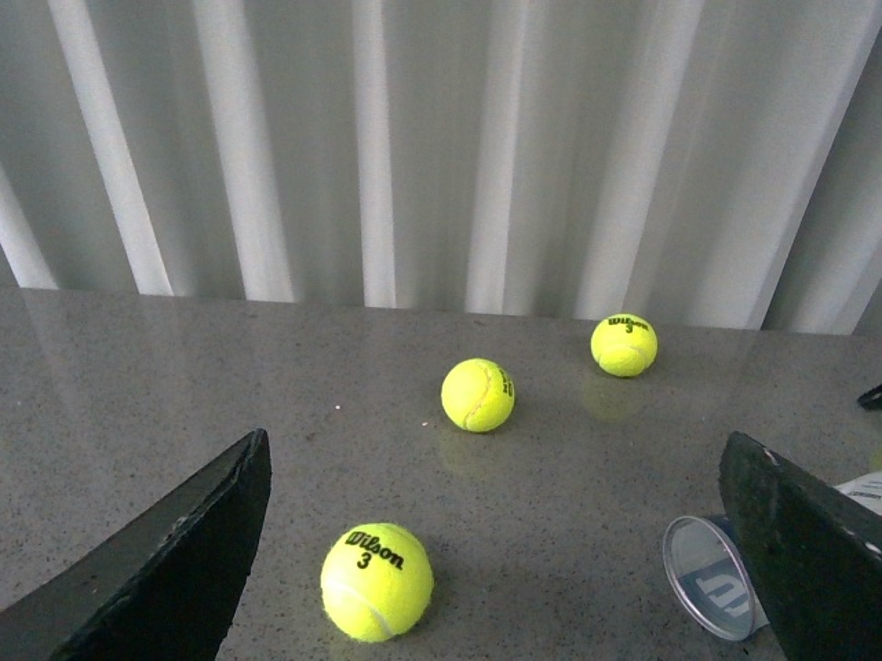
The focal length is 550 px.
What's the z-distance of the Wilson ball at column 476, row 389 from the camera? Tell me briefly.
About 19.2 inches from the camera.
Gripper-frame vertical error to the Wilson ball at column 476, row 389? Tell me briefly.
Move 8.4 inches down.
